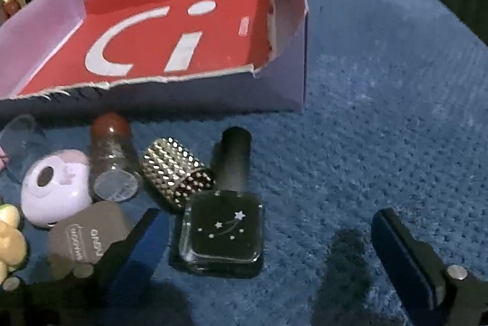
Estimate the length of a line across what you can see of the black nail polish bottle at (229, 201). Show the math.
Physical size ≈ 3.2 cm
Endpoints: (187, 199), (261, 203)
Size in pixels = sqrt((261 - 187)^2 + (203 - 199)^2) = 74 px
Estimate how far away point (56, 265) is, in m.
0.098
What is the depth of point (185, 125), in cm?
17.9
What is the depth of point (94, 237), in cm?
10.8
